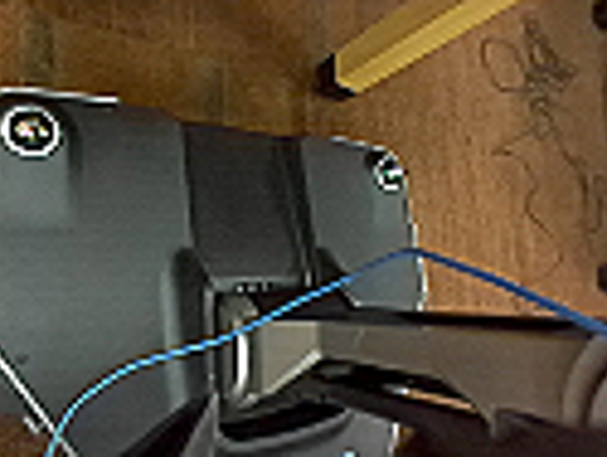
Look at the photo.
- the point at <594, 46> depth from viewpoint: 83 in
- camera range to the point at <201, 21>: 36 in
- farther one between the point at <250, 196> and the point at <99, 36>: The point at <99, 36>
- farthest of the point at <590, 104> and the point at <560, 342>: The point at <590, 104>
